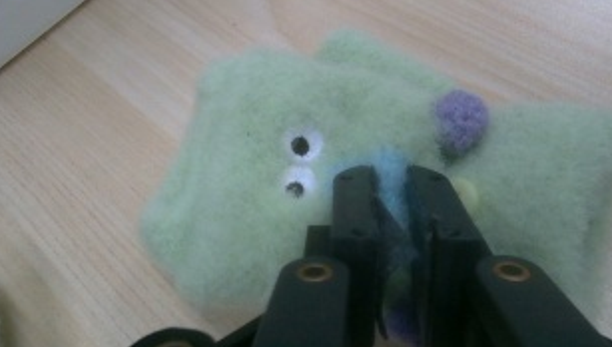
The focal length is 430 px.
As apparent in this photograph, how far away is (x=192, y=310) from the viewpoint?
0.344 ft

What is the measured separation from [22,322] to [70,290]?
15mm

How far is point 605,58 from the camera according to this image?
125 mm

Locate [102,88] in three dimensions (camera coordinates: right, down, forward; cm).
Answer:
(-7.1, -3.0, 16.0)

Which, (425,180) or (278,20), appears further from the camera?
(278,20)

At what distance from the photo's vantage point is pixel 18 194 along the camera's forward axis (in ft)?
0.481

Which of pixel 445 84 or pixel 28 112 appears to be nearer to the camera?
pixel 445 84

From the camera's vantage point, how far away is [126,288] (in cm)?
12.4

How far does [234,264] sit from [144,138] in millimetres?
68

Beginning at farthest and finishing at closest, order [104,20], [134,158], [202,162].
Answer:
[104,20]
[134,158]
[202,162]

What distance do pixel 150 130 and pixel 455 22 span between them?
0.353 ft

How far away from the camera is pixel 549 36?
0.132 metres

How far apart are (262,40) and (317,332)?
0.395 feet

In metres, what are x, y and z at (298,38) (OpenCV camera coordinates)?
(-0.002, -0.047, 0.151)

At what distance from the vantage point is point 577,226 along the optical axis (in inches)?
3.79

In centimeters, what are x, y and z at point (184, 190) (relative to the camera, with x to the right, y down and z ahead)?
(-3.5, 0.5, 13.1)

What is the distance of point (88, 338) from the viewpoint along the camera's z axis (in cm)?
12.0

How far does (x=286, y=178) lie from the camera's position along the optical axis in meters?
0.099

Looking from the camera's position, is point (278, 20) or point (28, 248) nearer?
point (28, 248)

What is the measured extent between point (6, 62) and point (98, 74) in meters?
0.039

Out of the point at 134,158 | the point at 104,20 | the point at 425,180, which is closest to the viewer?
the point at 425,180

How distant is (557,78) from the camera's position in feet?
0.412

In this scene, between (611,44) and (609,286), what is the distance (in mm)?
76
